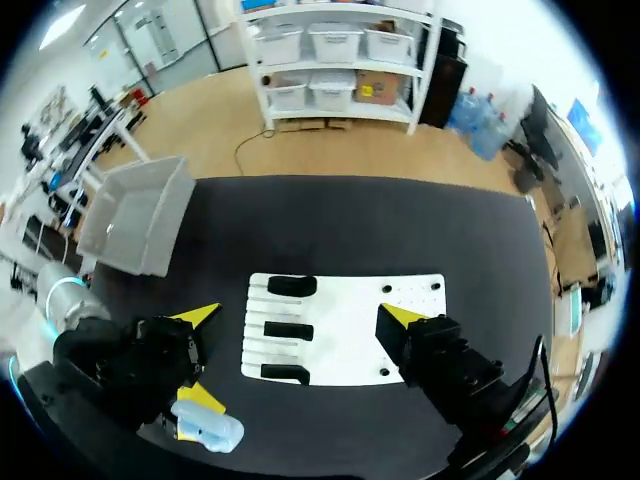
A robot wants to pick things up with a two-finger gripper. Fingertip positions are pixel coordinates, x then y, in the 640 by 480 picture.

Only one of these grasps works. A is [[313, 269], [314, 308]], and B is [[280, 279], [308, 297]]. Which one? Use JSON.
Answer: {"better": "A", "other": "too_narrow"}

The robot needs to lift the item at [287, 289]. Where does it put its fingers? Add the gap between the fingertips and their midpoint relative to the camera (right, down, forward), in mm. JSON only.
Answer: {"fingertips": [[293, 305], [294, 271]], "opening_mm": 47, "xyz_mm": [-19, 75, 282]}

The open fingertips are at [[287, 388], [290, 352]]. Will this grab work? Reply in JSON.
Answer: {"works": true}

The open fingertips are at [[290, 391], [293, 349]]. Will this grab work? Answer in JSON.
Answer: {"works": true}

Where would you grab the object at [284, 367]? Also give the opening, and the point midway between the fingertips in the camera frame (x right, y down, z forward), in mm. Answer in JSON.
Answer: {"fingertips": [[286, 383], [288, 357]], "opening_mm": 40, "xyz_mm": [-26, 182, 237]}

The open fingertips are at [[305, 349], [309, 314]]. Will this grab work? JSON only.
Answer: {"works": true}

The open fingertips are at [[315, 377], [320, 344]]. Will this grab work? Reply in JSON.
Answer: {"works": false, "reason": "finger_hits_object"}

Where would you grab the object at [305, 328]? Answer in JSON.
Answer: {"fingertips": [[289, 344], [292, 315]]}

